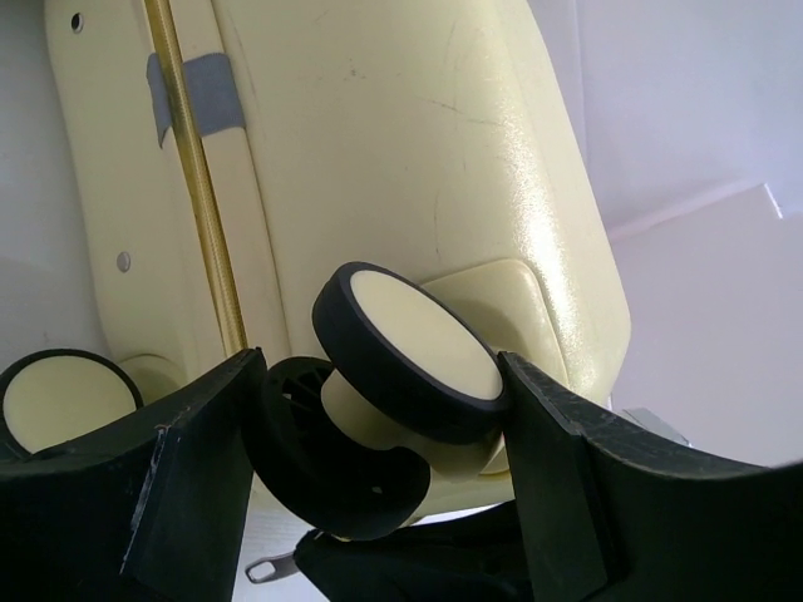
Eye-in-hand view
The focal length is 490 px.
Measuring in pixels up from the bottom edge of the photo, is the luggage at a greater height than the caster wheel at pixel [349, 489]? Answer: Yes.
Reading the image from its top edge downward, does the luggage come before the caster wheel? Answer: Yes.
Moving straight from the camera at a steady speed, which of the cream-and-black caster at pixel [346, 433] or the luggage would be reached later? Answer: The luggage.
